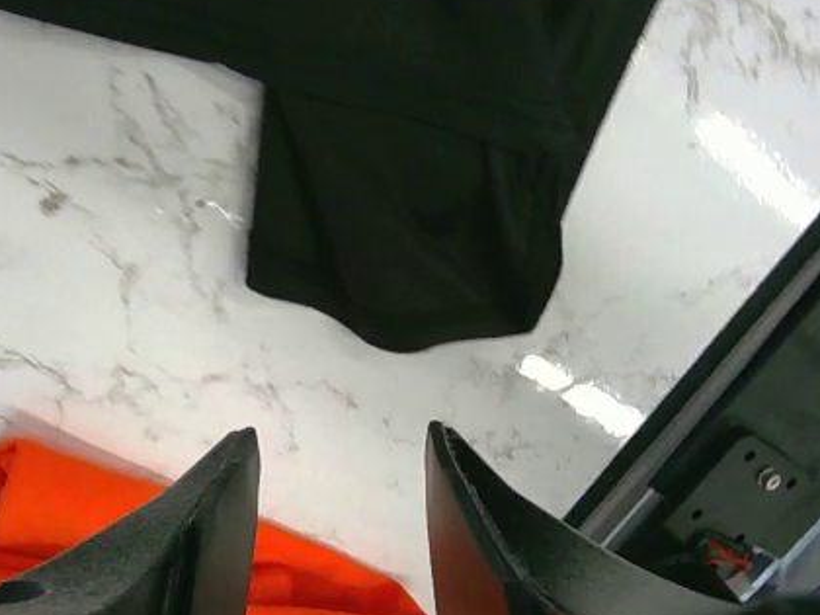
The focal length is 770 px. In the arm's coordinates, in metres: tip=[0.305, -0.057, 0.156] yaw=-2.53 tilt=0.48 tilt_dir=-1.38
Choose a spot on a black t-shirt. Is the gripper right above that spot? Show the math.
Black t-shirt: at (438, 28)
Spot straight below the gripper: (261, 233)
Offset right in the image: about 0.062 m
Offset up in the image: about 0.068 m
Image right, in the arm's axes = (cos(yaw), sin(yaw)) = (cos(-2.53), sin(-2.53)) = (-0.819, -0.574)
Image up, in the arm's axes = (-sin(yaw), cos(yaw)) = (0.574, -0.819)
Move = offset right * image right + offset up * image up = 0.062 * (-0.819, -0.574) + 0.068 * (0.574, -0.819) = (-0.012, -0.091) m
New position = tip + move = (0.305, -0.057) + (-0.012, -0.091) = (0.293, -0.148) m
Distance to move = sqrt((-0.012)^2 + (-0.091)^2) = 0.092 m
Lined up (within 0.02 m)? 0.092 >= 0.02, so no
